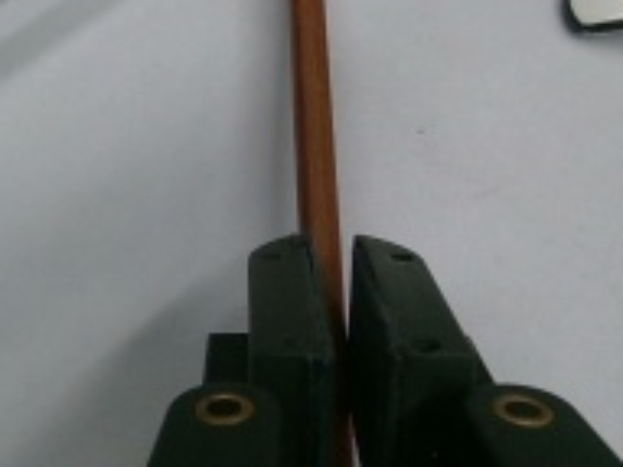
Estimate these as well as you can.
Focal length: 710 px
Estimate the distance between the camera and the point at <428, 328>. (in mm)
83
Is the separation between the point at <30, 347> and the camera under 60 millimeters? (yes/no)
No
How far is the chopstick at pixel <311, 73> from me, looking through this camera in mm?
136
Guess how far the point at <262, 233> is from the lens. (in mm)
135
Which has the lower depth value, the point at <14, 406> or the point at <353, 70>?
point at <14, 406>
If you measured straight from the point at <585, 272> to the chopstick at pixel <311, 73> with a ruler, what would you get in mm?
65
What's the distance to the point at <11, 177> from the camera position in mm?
133
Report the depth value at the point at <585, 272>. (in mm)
139
